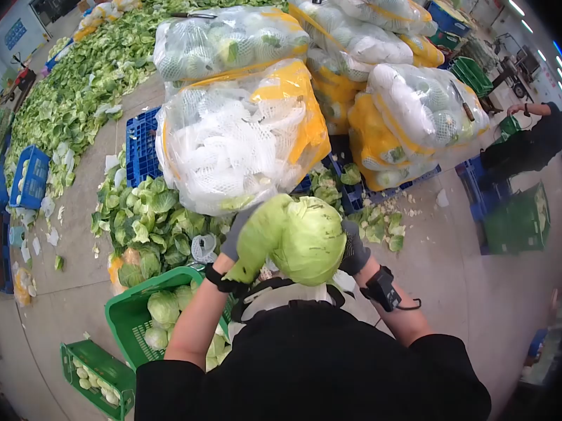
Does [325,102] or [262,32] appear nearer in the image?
[262,32]

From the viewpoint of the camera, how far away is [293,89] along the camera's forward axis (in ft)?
2.133

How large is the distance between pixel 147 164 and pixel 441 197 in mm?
2524

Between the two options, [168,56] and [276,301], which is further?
[168,56]

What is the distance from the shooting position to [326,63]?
936 mm

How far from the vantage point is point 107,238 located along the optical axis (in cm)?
129.4

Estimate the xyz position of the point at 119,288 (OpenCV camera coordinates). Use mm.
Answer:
(-932, 464, 935)

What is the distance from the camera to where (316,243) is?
0.887ft

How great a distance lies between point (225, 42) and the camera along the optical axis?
0.675 meters

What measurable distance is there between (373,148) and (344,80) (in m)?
0.391

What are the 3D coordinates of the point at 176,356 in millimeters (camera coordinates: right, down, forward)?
(-171, 248, 270)

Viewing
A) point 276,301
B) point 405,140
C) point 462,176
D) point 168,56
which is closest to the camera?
point 276,301

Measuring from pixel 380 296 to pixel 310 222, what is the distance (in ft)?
0.560

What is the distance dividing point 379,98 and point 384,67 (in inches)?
6.41

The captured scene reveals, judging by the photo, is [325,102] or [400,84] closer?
[400,84]

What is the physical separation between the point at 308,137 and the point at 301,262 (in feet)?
1.750

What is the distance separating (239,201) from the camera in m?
0.733

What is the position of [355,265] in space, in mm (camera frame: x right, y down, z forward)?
(130, 95, 351)

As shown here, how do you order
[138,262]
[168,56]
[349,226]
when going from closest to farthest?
[349,226], [168,56], [138,262]

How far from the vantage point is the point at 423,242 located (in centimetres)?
152.0

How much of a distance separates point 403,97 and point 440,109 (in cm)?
18.5

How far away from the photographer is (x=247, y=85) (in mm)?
759

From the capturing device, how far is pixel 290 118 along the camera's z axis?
653mm
